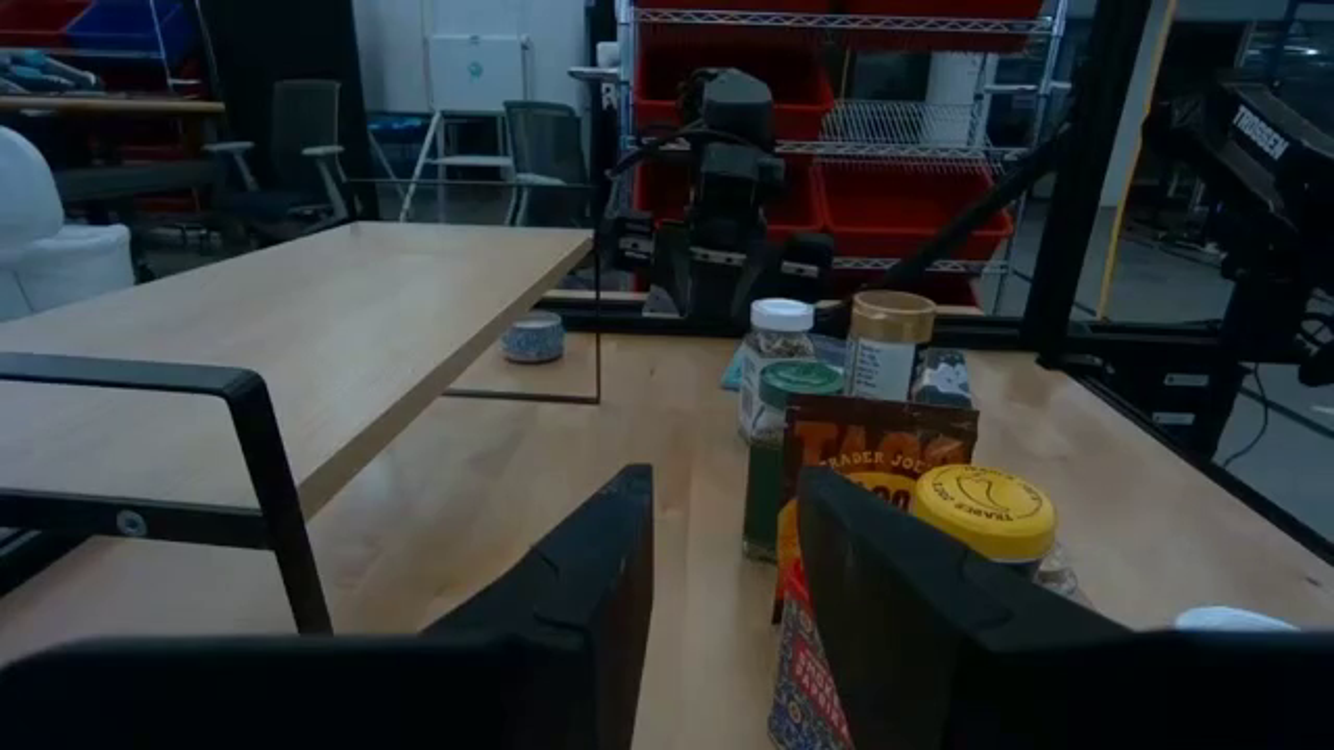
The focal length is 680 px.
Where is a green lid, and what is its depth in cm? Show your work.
Position in the image: (813, 378)
Edges: (761, 385), (843, 385)
Span in the image = 843 - 761 = 82 px
Physical span ≈ 4.3 cm
Distance from the camera = focal length * physical span / span in the image = 680 * 4.3 / 82 = 35.7 cm
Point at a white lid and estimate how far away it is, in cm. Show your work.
Position in the image: (784, 315)
Edges: (751, 315), (813, 315)
Span in the image = 813 - 751 = 62 px
Physical span ≈ 4.3 cm
Distance from the camera = focal length * physical span / span in the image = 680 * 4.3 / 62 = 47.2 cm
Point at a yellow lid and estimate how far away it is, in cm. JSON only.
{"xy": [980, 503], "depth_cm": 23.9}
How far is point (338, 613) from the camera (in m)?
0.334
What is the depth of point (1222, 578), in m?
0.381
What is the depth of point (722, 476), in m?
0.475
